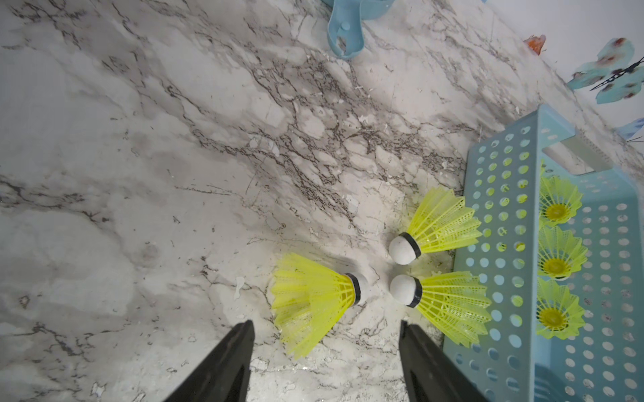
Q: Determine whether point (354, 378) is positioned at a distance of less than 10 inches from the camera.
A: yep
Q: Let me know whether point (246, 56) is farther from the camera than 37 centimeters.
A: nope
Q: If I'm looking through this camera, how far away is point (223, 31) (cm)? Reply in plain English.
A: The depth of point (223, 31) is 20.5 centimeters.
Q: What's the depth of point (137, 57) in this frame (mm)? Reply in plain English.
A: From where the picture was taken, point (137, 57) is about 176 millimeters away.
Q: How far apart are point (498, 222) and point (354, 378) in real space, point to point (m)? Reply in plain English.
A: A string stretched from point (498, 222) to point (354, 378) would measure 0.198 meters.
